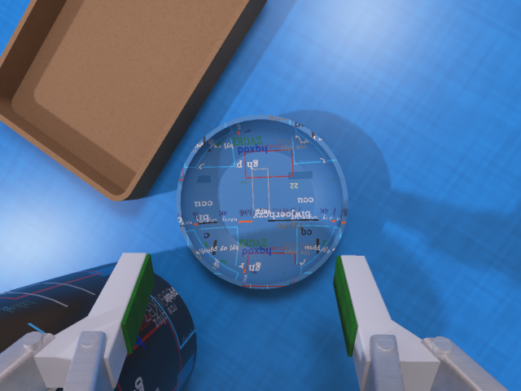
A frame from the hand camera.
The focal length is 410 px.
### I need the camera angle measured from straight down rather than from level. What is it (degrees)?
10 degrees

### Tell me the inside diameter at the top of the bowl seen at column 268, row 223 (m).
0.084m

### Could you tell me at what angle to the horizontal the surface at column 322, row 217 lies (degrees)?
35 degrees

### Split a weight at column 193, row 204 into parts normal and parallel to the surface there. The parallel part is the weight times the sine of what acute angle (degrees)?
48 degrees

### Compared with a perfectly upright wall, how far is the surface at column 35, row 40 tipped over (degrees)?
0 degrees

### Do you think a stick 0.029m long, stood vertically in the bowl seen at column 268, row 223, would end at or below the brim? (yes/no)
no

